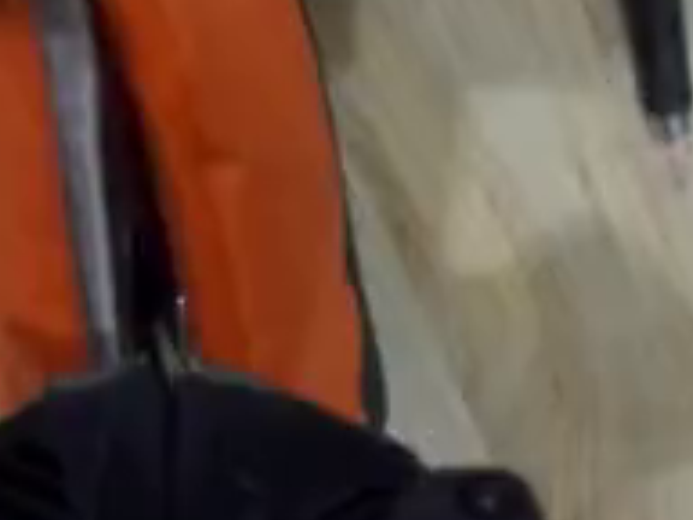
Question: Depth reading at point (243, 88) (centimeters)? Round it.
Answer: 23

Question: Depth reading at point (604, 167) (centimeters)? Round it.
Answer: 32

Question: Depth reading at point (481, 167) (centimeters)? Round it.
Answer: 32

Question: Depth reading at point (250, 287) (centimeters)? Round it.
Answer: 22

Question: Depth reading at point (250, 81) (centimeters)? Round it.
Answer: 23

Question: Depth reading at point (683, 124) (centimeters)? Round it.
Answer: 31

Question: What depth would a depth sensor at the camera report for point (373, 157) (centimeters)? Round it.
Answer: 31

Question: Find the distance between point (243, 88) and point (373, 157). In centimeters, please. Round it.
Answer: 9

